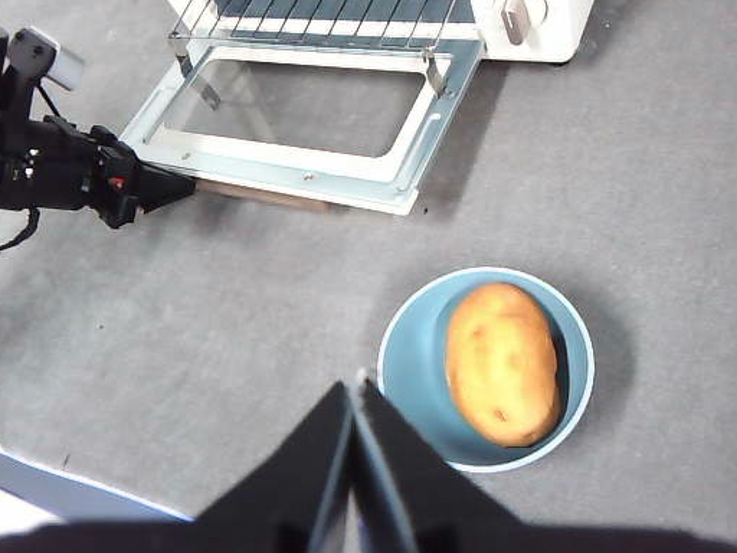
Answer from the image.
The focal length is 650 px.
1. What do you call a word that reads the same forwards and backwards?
A palindrome
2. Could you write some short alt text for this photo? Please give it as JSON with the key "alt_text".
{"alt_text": "A potato in a blue bowl on a grey surface, near a toaster oven with its door open"}
3. How far does the lumpy orange-tan potato at (504, 363) sit from the spot at (59, 52)? Spell it out.
thirty-four centimetres
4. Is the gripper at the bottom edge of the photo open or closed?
The gripper at the bottom looks closed.
5. How far does the spot at (61, 39) lie from the point of view of this shot? Spell it out.
seventy-six centimetres
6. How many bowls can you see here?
Just one
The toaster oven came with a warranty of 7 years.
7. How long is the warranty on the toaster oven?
7 years
